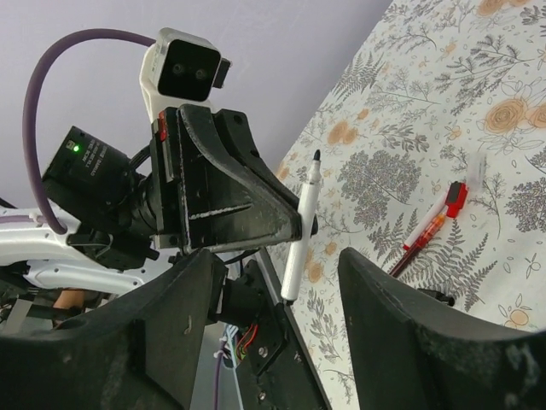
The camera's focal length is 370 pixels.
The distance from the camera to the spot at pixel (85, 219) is 29.3 centimeters.
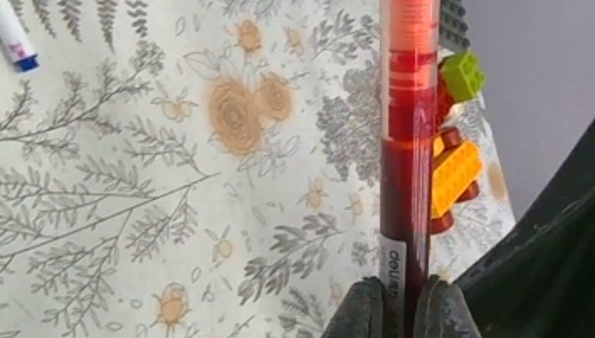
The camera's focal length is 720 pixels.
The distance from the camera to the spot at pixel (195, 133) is 39.6 centimeters.
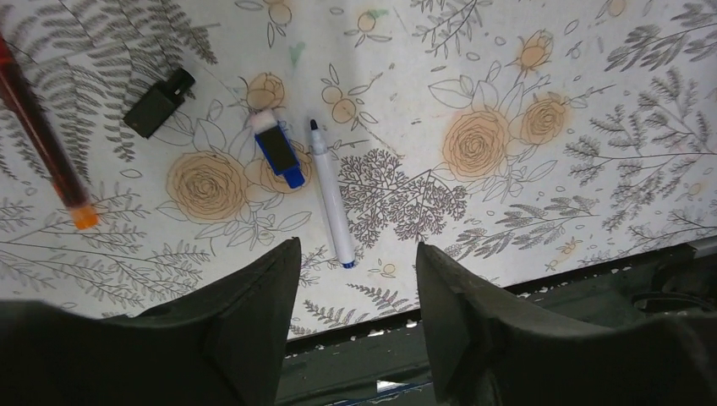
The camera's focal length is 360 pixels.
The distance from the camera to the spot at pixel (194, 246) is 19.9 centimeters.
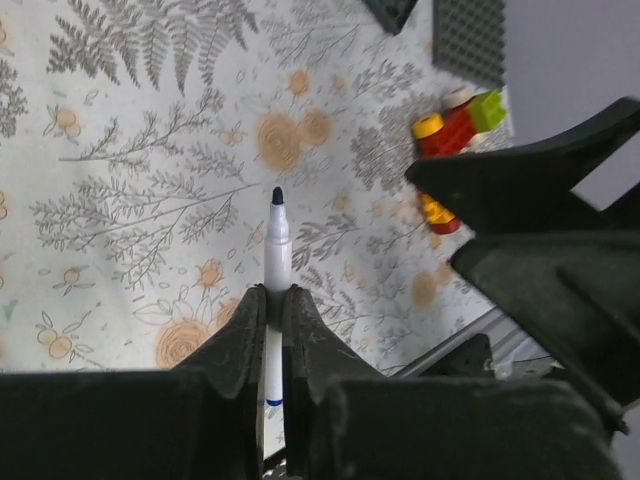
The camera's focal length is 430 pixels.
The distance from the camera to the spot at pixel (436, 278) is 46.7 centimeters.
